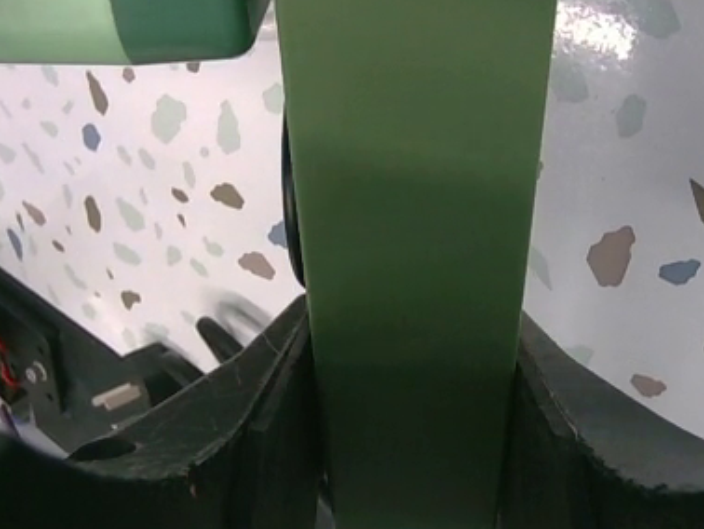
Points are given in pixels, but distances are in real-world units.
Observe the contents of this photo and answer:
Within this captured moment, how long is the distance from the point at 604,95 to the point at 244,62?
5.21 inches

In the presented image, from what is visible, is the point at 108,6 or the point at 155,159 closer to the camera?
the point at 108,6

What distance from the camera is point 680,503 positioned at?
1.73 inches

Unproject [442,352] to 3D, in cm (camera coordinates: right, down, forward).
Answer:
(1.2, 1.2, 9.9)

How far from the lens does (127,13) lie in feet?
0.241

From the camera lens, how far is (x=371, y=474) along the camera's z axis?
0.117m

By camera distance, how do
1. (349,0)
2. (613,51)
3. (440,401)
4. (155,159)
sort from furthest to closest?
(155,159) → (613,51) → (440,401) → (349,0)

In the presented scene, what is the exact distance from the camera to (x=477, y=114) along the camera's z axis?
0.253 feet

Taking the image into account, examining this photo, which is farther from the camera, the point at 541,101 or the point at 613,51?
the point at 613,51

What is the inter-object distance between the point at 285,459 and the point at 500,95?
5.5cm

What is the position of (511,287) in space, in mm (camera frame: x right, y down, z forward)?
(20, 3, 91)

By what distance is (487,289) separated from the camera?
0.301ft

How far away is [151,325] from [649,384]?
10.18 inches

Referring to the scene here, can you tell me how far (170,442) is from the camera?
7.9 centimetres

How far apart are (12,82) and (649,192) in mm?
315

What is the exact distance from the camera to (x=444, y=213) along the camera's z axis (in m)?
0.085

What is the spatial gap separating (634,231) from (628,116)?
0.032 metres

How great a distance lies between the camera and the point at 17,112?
1.246 ft

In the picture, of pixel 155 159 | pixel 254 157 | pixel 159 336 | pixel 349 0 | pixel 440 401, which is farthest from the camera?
pixel 159 336

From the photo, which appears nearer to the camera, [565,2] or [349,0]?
[349,0]

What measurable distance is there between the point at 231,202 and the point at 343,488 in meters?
0.195

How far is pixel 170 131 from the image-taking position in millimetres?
306

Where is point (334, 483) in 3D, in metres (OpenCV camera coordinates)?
(-0.003, 0.035, 0.120)
